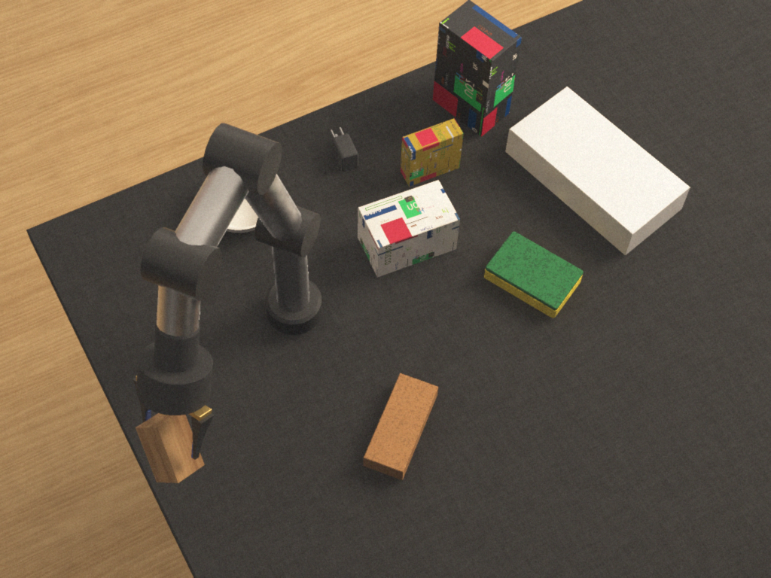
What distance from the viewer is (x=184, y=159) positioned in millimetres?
2877

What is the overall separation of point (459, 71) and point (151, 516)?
3.815ft

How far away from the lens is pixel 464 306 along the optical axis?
1.65 m

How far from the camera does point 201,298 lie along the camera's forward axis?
1.22 metres

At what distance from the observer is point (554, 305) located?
161.9 centimetres

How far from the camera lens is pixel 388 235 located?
1614 millimetres

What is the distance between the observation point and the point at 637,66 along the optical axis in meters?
1.86

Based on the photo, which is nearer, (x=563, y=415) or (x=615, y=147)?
(x=563, y=415)

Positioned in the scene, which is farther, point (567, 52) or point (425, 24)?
point (425, 24)

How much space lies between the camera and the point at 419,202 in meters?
1.64

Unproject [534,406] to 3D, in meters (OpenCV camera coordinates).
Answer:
(0.182, 0.143, 1.578)

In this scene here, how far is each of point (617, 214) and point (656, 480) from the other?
0.35 meters

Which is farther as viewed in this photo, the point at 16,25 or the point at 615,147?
the point at 16,25

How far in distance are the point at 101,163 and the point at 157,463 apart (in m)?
1.64

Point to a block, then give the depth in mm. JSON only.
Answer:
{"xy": [169, 447], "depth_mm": 1323}

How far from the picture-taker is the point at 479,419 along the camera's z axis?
1.57 meters

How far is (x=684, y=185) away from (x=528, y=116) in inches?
8.96

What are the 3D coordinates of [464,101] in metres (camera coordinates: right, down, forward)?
(0.107, -0.255, 1.759)
